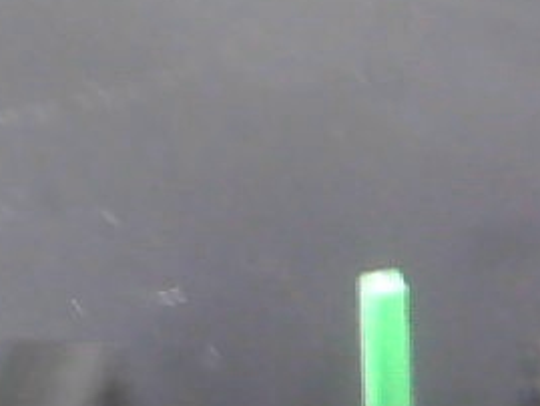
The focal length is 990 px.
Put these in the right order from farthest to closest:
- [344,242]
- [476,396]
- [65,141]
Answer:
[65,141] > [344,242] > [476,396]

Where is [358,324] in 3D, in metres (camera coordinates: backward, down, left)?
(-0.222, 0.027, -0.020)

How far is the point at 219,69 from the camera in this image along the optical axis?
0.882 ft

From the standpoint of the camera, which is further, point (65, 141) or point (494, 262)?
point (65, 141)

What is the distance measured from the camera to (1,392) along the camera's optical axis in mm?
99

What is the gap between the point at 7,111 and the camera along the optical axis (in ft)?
0.865

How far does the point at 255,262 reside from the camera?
0.233 m

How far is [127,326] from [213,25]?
0.095 m

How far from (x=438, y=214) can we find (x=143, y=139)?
0.078 m

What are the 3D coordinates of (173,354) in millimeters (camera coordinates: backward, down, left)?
(-221, 33, 21)

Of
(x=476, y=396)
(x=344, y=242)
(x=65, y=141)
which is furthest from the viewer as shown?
(x=65, y=141)

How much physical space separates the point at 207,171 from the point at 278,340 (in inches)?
1.97

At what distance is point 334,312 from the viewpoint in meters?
0.225

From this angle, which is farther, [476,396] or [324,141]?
[324,141]

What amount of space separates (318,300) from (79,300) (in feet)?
0.178

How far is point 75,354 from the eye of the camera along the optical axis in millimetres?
105

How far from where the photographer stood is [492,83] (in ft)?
0.857

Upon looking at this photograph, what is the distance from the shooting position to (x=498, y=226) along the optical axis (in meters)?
0.236

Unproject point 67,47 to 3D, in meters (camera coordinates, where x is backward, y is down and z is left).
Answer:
(-0.276, -0.043, 0.056)

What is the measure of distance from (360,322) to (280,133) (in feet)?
0.190

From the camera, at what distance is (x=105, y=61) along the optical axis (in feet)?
0.893

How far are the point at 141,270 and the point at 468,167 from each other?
0.276ft

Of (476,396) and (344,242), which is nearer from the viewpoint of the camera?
(476,396)
